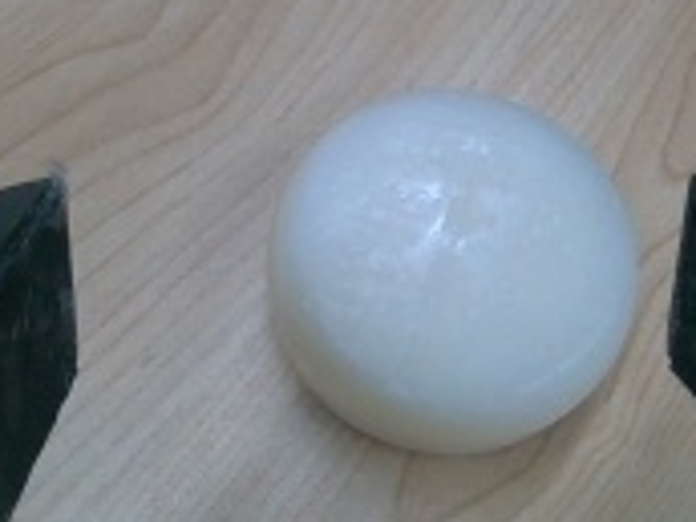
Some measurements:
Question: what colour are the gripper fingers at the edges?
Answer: black

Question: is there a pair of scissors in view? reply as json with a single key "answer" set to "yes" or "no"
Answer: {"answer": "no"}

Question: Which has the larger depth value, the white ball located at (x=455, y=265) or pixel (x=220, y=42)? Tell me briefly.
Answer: Pixel (x=220, y=42) is more distant.

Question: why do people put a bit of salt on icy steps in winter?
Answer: salt lowers the freezing point of water, so it helps the ice melt and makes the steps less slippery.

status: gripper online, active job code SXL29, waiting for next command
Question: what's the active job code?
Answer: SXL29

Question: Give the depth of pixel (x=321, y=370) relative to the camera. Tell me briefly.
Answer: The camera is 151 mm from pixel (x=321, y=370).

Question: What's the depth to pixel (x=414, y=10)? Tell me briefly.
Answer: Somewhere near 215 mm.

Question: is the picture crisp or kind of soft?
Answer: kind of soft and blurry

